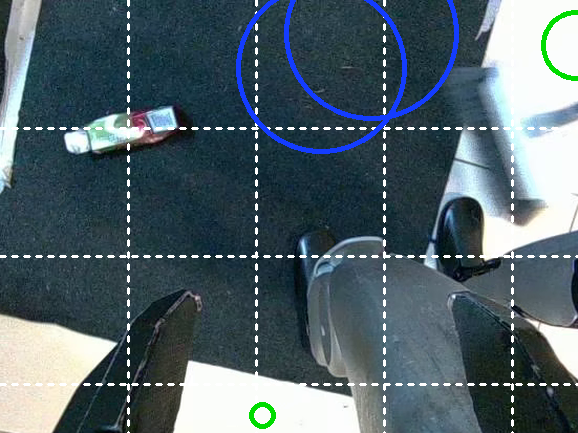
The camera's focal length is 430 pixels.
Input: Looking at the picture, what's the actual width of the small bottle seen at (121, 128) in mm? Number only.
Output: 46
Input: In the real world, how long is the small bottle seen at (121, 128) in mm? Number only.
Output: 163
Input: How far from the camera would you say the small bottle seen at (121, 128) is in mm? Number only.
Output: 583
